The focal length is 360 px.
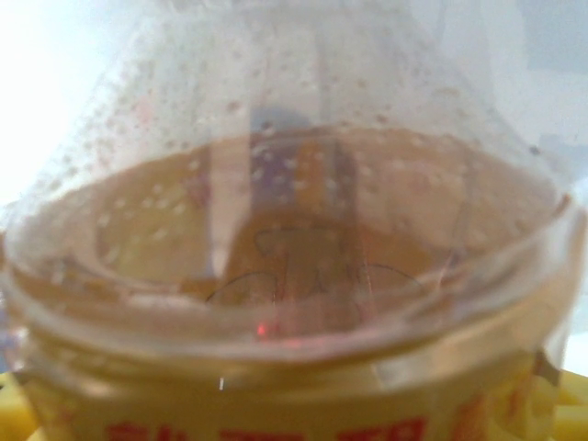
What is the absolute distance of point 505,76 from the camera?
16.0cm
